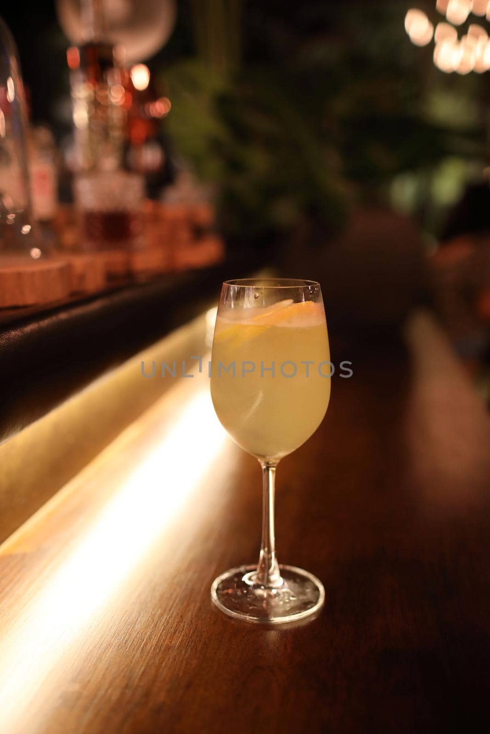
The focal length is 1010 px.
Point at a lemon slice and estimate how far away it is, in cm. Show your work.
Position in the image: (263, 321)
Edges: (214, 342), (315, 303)
Apparent size = √((315 − 214)² + (342 − 303)²) = 108 px
Actual size ≈ 6.6 cm
Distance = focal length × actual size ÷ apparent size = 1010 × 6.6 ÷ 108 = 61.7 cm
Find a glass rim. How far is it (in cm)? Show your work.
Position in the image: (270, 282)
Edges: (222, 282), (319, 283)
Apparent size = √((319 − 222)² + (283 − 282)²) = 97 px
Actual size ≈ 6.2 cm
Distance = focal length × actual size ÷ apparent size = 1010 × 6.2 ÷ 97 = 64.6 cm
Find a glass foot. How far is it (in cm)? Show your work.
Position in the image: (268, 598)
Edges: (211, 594), (324, 597)
Apparent size = √((324 − 211)² + (597 − 594)²) = 113 px
Actual size ≈ 6.9 cm
Distance = focal length × actual size ÷ apparent size = 1010 × 6.9 ÷ 113 = 61.7 cm
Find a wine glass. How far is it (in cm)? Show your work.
Position in the image: (269, 422)
Edges: (267, 622), (273, 281)
Apparent size = √((273 − 267)² + (622 − 281)²) = 341 px
Actual size ≈ 21.0 cm
Distance = focal length × actual size ÷ apparent size = 1010 × 21.0 ÷ 341 = 62.2 cm
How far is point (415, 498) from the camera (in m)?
0.755
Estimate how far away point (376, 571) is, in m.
0.643
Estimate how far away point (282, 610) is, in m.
0.607
